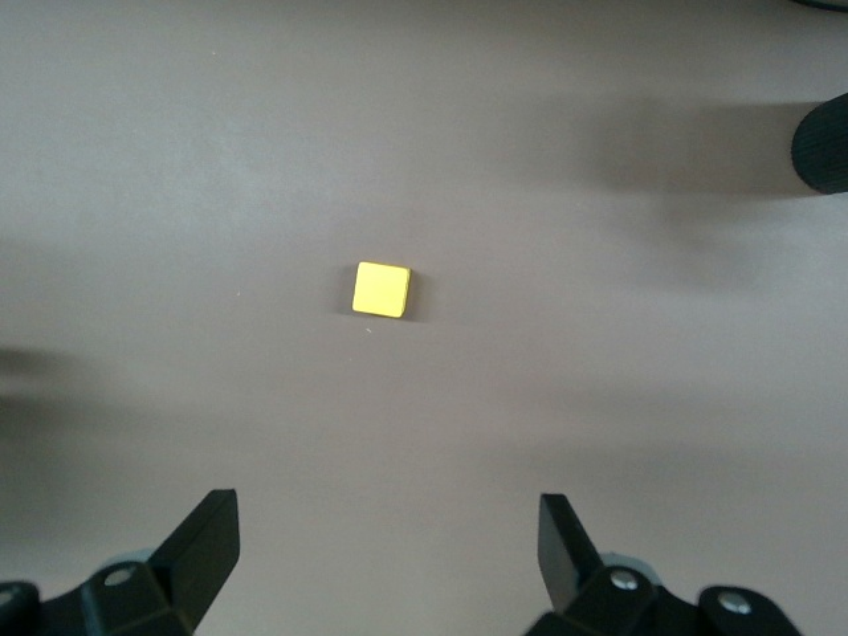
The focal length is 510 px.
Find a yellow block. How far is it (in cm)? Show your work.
Position in the image: (380, 290)
Opposite edges: (355, 285), (407, 293)
Span in the image = √((407 − 355)² + (293 − 285)²) = 53 px
Physical span ≈ 5.3 cm
Distance from the camera = focal length × physical span ÷ span in the image = 510 × 5.3 ÷ 53 = 51.0 cm
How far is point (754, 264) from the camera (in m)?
0.550
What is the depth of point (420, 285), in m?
0.561
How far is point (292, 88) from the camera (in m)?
0.540
